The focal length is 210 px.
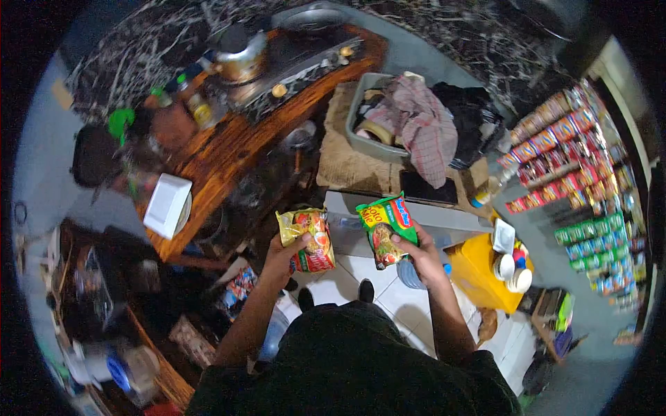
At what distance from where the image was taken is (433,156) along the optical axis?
1.420ft

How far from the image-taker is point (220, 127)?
0.706 m

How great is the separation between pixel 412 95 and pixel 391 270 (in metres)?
1.287

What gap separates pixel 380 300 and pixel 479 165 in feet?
3.830

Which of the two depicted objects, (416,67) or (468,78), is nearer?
(468,78)

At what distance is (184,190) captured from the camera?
0.557 meters

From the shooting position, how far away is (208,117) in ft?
2.310

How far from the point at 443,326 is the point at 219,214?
103.7 centimetres

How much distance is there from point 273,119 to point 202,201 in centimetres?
39.1

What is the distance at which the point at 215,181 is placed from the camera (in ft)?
2.140

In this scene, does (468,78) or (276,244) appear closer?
(276,244)

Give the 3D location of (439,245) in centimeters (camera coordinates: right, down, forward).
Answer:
(68.7, 21.2, 133.6)

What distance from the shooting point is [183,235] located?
600 millimetres

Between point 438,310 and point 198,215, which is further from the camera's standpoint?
point 198,215

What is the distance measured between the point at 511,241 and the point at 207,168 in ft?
5.651

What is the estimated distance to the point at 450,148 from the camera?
0.482 meters

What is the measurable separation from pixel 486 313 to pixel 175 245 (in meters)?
2.193

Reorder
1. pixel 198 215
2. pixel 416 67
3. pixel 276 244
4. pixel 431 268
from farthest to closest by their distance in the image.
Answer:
1. pixel 416 67
2. pixel 198 215
3. pixel 276 244
4. pixel 431 268

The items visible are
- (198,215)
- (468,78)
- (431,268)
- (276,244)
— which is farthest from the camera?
(468,78)

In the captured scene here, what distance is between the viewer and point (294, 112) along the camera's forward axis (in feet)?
2.452

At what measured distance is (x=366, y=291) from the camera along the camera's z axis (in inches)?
57.66

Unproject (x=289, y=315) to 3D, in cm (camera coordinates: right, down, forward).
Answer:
(-35.5, 73.7, 140.0)

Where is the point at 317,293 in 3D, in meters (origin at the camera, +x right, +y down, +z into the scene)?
(-0.145, 0.545, 1.394)
